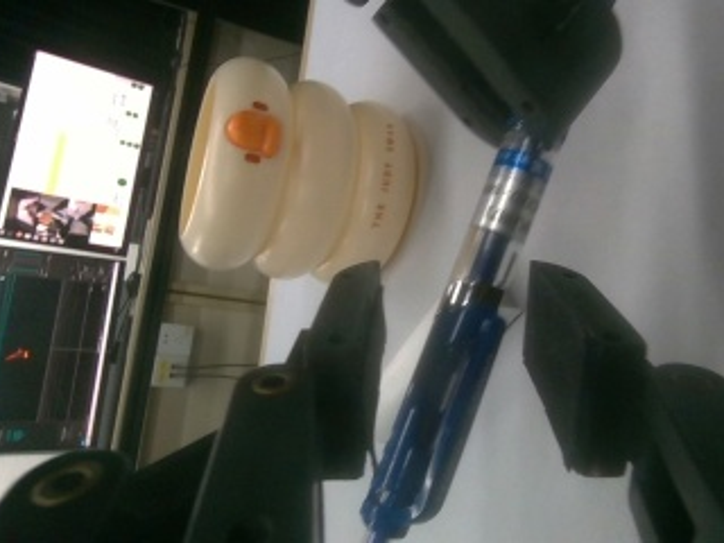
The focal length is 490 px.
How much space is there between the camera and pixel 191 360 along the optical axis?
4.732 ft

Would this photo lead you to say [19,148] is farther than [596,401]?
Yes

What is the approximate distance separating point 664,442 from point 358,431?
43mm

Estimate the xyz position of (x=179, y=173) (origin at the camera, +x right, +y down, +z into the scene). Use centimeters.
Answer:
(-40.8, -22.3, 115.3)

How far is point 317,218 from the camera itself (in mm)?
226

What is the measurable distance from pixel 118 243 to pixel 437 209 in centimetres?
171.9

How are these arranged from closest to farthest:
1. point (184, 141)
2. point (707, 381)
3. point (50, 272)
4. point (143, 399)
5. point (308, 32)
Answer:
point (707, 381)
point (308, 32)
point (184, 141)
point (143, 399)
point (50, 272)

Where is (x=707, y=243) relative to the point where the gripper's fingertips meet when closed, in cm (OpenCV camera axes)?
(6.5, -1.5, 0.1)

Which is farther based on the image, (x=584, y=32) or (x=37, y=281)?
(x=37, y=281)

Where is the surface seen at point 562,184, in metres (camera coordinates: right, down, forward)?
(0.067, -0.029, 0.159)

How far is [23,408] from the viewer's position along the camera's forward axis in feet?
5.475

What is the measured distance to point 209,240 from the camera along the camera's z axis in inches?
8.94

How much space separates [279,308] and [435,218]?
229 millimetres

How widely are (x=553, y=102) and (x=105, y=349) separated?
5.932 ft

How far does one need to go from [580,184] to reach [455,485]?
0.395 feet

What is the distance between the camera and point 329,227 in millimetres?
231

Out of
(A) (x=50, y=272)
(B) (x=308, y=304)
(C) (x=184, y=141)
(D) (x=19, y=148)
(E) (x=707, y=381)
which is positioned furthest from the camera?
(A) (x=50, y=272)

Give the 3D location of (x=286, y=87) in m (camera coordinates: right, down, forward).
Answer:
(-0.034, -0.085, 0.230)

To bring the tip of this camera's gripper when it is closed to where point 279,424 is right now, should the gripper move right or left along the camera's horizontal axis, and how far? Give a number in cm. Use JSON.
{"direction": "left", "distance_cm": 3.1}

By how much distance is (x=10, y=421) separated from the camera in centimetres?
165.5

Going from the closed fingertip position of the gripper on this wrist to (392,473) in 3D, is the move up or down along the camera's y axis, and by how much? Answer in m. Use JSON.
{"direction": "down", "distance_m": 0.033}

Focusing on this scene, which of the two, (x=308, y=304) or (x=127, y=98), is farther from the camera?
(x=127, y=98)

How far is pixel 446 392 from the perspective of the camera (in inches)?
3.78

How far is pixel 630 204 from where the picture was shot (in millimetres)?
134

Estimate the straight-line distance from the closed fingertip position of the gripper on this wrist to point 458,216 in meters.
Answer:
0.106

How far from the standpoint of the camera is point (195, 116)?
117.3 centimetres

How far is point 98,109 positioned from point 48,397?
0.953 metres
